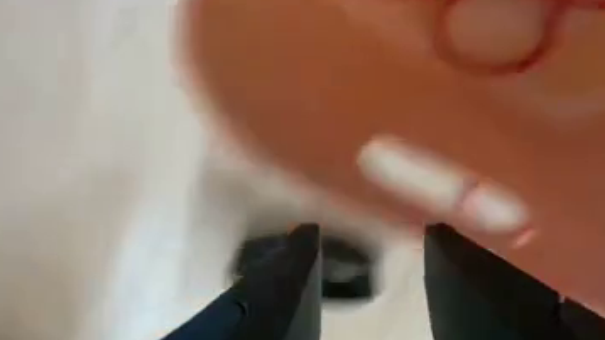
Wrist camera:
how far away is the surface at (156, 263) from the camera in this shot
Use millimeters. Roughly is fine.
It's 247 mm away.

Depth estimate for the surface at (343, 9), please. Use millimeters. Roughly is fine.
Roughly 172 mm from the viewpoint.

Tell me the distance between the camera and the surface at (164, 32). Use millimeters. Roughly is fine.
Maybe 184 mm.

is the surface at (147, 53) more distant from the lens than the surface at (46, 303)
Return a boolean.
False

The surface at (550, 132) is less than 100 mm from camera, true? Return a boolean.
False

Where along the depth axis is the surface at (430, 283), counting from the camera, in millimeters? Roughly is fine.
It's about 100 mm away.

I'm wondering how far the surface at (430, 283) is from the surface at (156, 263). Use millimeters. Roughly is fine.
I'd say 173 mm.

